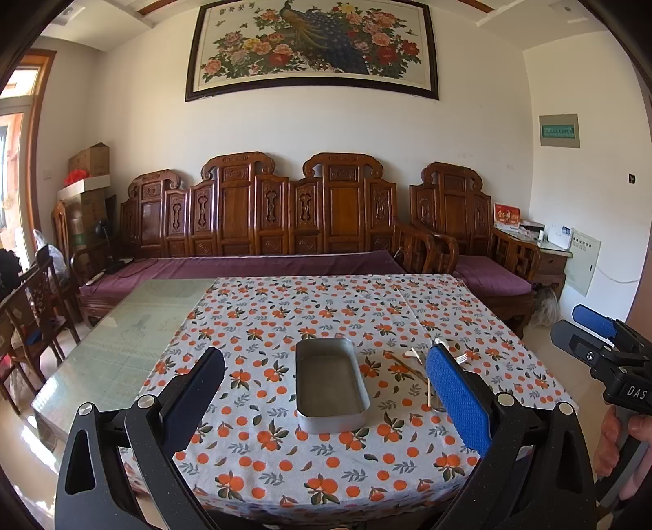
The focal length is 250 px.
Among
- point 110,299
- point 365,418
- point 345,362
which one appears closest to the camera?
point 365,418

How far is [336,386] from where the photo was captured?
0.475 m

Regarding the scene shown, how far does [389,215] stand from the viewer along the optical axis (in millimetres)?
1582

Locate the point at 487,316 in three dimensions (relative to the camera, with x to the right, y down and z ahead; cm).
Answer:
(53.5, 13.1, 69.8)

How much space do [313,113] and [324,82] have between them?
244 millimetres

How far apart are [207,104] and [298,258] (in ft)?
4.272

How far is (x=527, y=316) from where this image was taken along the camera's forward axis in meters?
1.188

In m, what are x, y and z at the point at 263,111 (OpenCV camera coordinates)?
(-0.418, -1.112, 1.373)

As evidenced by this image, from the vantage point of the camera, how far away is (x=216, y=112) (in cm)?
134.6

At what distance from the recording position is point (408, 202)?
1.640 meters

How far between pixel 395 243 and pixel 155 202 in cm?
175.3

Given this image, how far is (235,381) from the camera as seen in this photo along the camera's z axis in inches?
18.70

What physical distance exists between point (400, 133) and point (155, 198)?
182.4cm

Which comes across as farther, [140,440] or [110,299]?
[110,299]

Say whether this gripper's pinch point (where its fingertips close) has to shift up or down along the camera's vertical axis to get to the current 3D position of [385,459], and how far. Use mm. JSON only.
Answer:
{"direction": "down", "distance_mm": 259}

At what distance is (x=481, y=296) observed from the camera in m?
1.098

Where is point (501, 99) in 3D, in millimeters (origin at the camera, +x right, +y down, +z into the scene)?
(1460, -1479, 1291)

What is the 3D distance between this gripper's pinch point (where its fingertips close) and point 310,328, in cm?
54.8

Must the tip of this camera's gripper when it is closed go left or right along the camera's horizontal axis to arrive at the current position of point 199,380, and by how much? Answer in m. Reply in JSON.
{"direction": "left", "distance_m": 0.051}

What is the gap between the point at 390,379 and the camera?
0.490 metres

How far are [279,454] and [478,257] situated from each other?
5.695ft

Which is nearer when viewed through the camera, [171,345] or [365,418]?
[365,418]

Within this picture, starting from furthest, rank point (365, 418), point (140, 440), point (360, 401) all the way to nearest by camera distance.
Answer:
point (360, 401)
point (365, 418)
point (140, 440)

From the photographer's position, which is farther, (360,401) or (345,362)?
(345,362)

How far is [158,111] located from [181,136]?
352mm

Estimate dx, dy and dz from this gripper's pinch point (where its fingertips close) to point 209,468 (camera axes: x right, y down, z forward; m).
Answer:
(-0.186, 0.271, 0.151)

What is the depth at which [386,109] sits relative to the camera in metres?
1.393
